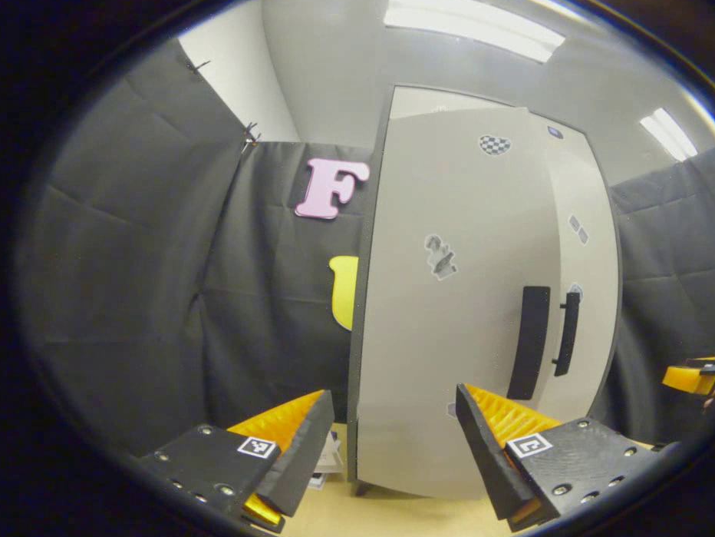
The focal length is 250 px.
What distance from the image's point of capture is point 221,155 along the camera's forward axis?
2.920ft

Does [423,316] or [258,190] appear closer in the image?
[423,316]

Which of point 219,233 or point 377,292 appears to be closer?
point 377,292

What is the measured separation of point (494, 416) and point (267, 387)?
0.99 m

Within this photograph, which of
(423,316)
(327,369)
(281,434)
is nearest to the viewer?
(281,434)

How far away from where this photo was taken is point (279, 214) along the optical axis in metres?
0.98

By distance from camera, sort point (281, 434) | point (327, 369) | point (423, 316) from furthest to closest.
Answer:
point (327, 369), point (423, 316), point (281, 434)

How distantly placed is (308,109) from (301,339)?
2200 mm

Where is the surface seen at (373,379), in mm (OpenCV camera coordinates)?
(20, 186, 326)

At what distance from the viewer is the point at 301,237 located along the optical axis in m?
0.96

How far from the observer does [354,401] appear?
329 millimetres

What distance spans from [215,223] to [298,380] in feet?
2.70

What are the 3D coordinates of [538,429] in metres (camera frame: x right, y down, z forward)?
(0.076, 0.083, 0.062)

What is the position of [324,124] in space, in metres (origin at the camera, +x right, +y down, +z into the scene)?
(-0.382, -1.613, 2.026)

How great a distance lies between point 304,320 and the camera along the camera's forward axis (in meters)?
0.90

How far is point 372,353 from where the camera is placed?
0.33 meters

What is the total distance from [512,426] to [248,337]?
971mm

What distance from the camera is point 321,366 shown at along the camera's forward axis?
860 millimetres

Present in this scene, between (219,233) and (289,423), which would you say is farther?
(219,233)

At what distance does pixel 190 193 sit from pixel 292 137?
170.0cm

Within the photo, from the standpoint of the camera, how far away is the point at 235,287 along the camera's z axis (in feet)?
2.96

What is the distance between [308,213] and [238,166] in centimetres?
51.6

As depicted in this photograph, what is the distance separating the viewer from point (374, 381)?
1.069 feet
